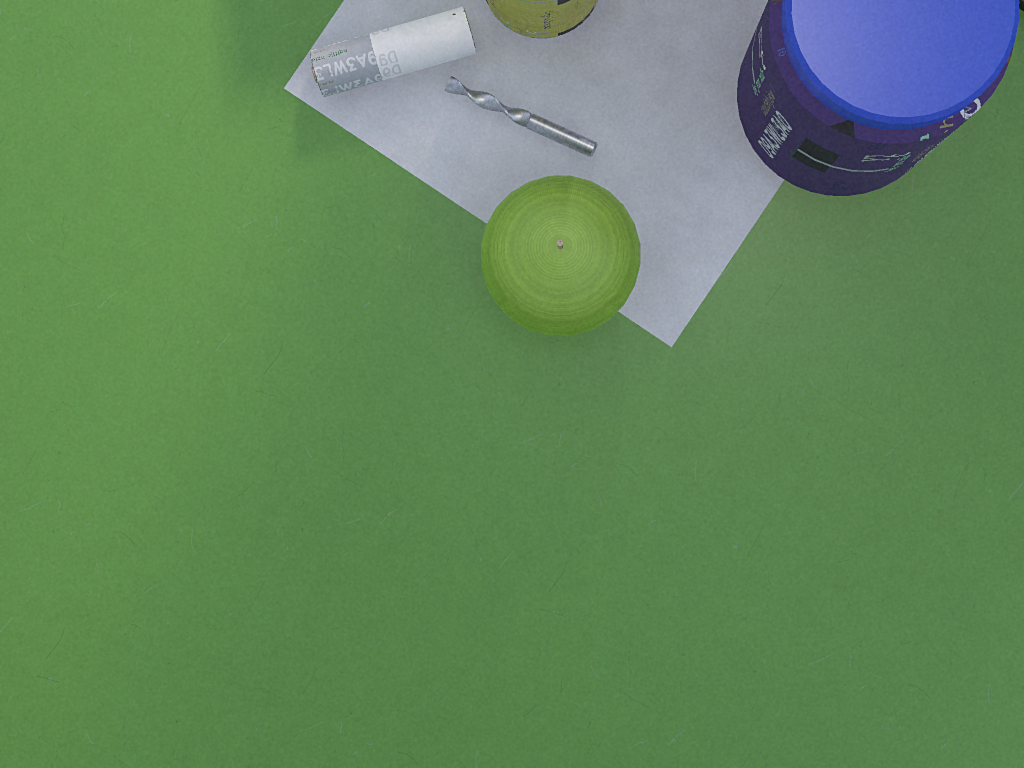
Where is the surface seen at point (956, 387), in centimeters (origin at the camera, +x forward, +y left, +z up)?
(73.4, -19.3, -0.2)

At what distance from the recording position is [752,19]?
744mm

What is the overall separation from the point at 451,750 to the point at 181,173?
28.0 centimetres

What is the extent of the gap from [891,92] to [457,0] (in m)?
0.230

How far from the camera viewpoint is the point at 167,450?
74.4 cm

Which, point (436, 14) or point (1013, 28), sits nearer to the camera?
point (1013, 28)

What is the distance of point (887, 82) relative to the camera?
0.596 metres

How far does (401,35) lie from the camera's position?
729 mm

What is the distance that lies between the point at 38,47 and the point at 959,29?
1.323 ft

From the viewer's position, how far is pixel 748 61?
691 mm

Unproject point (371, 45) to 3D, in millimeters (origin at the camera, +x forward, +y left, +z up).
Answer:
(729, 61, 146)

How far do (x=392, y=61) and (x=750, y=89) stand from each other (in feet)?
0.510

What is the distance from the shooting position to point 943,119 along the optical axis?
60.5cm

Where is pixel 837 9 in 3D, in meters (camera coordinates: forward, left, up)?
(0.598, -0.115, 0.133)

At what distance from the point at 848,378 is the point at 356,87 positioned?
0.250 metres

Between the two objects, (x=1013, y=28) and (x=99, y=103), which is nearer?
(x=1013, y=28)

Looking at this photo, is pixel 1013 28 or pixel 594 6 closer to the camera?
pixel 1013 28

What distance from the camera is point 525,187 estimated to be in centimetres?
69.9

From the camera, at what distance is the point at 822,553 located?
0.732 m

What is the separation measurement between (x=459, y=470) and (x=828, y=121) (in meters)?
0.229

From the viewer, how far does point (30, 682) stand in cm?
74.1
